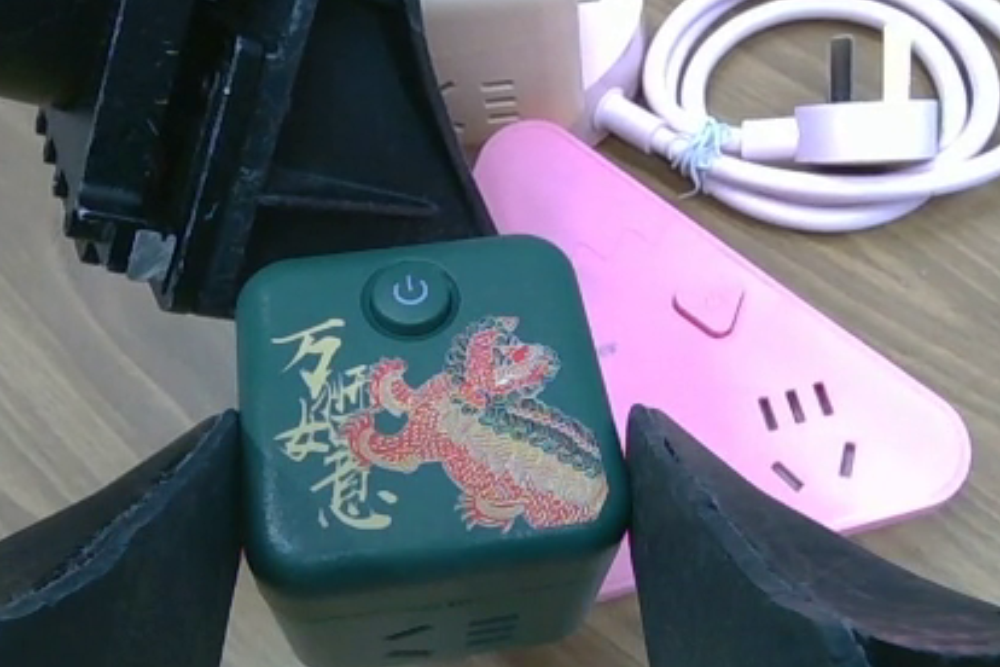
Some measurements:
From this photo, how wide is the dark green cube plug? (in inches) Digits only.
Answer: 2.1
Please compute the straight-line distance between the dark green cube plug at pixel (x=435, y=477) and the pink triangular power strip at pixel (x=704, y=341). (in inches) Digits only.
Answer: 3.9
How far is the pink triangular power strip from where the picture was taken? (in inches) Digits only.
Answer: 8.4
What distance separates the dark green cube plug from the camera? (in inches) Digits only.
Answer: 5.3
